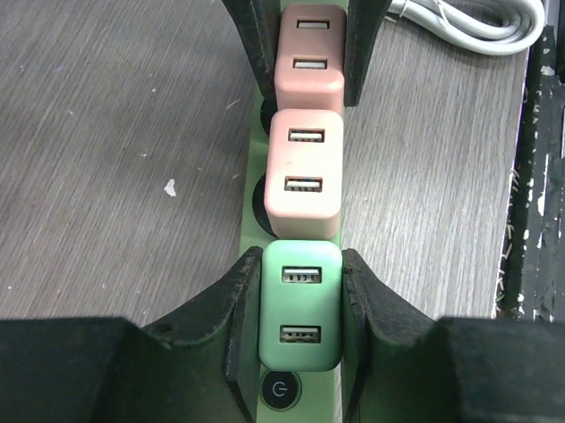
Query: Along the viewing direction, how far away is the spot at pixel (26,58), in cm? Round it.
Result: 26 centimetres
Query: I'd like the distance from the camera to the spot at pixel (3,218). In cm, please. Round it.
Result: 22 centimetres
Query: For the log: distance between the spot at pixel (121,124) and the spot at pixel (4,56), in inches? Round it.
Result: 4 inches
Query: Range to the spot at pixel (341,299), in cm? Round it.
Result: 11 centimetres
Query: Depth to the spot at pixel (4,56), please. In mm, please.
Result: 256 millimetres
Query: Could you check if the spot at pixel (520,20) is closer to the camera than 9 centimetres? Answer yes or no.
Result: no
